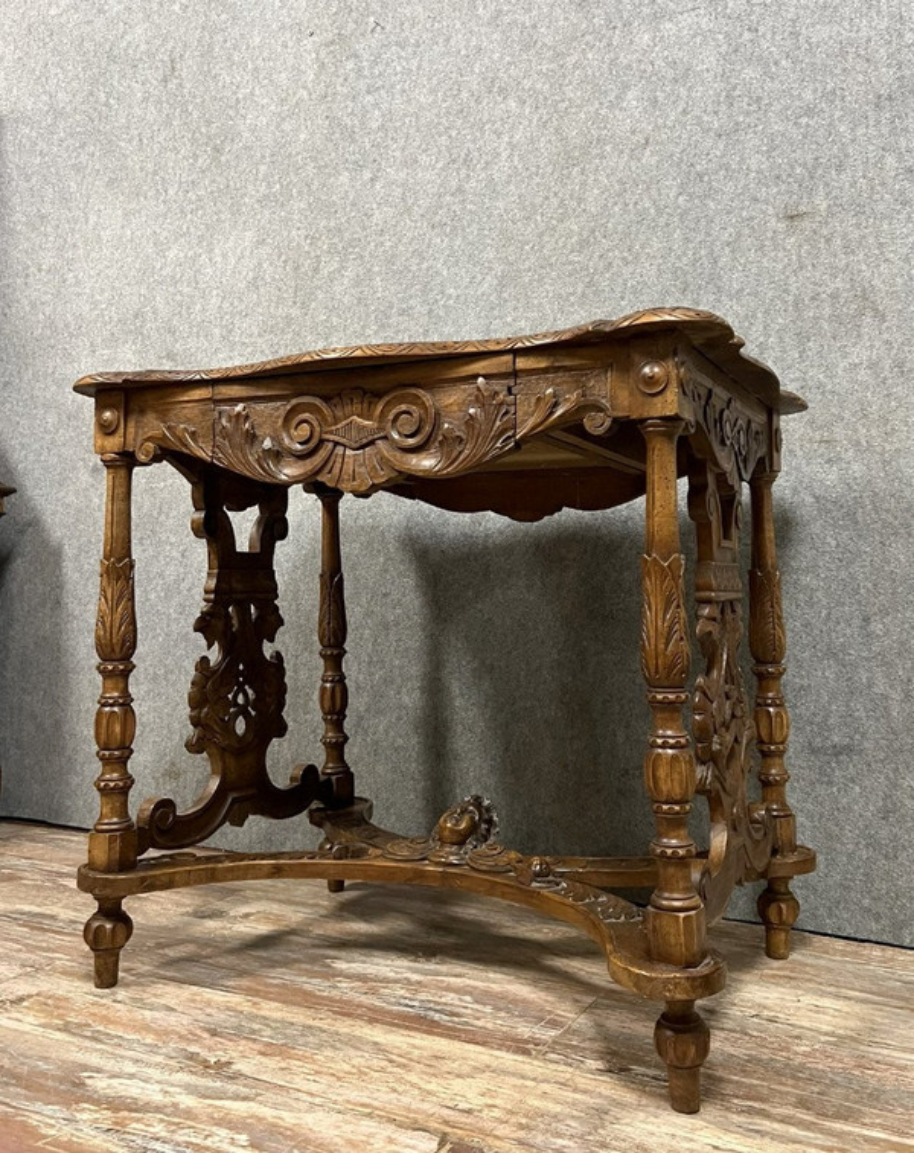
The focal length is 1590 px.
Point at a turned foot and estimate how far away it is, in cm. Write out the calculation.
Pixel: (683, 1053)
Endpoints: (678, 1001), (687, 1112)
Size in the image = √((687 - 678)² + (1112 - 1001)²) = 111 px
Physical size ≈ 11.0 cm
Distance from the camera = focal length × physical size / size in the image = 1590 × 11.0 / 111 = 157.6 cm
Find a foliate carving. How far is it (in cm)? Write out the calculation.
Pixel: (380, 434)
Endpoints: (137, 457), (608, 412)
Size in the image = √((608 - 137)² + (457 - 412)²) = 473 px
Physical size ≈ 51.6 cm
Distance from the camera = focal length × physical size / size in the image = 1590 × 51.6 / 473 = 173.5 cm
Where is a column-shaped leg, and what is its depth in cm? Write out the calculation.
Pixel: (672, 760)
Endpoints: (660, 419), (684, 1108)
Size in the image = √((684 - 660)² + (1108 - 419)²) = 689 px
Physical size ≈ 70.1 cm
Distance from the camera = focal length × physical size / size in the image = 1590 × 70.1 / 689 = 161.8 cm
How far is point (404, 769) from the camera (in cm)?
242.0
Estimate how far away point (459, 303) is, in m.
2.42
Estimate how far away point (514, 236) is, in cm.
237.5
